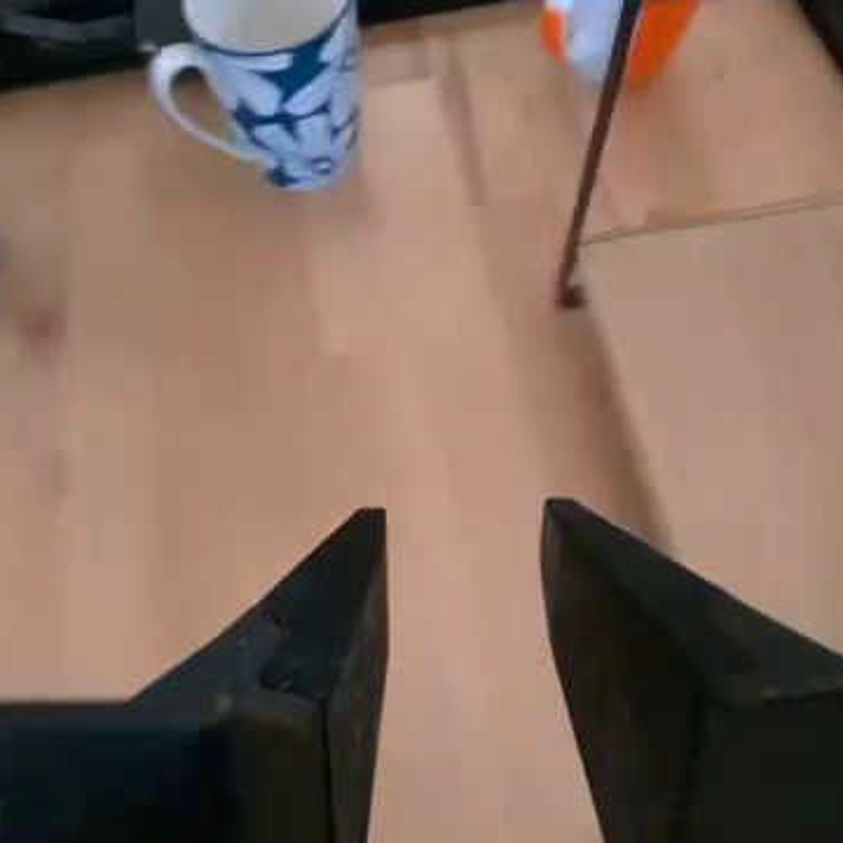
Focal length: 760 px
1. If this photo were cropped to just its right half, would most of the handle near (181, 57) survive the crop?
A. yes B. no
B
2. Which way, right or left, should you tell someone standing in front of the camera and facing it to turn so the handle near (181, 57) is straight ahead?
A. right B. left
A
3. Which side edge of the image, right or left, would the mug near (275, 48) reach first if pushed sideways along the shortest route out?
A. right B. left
B
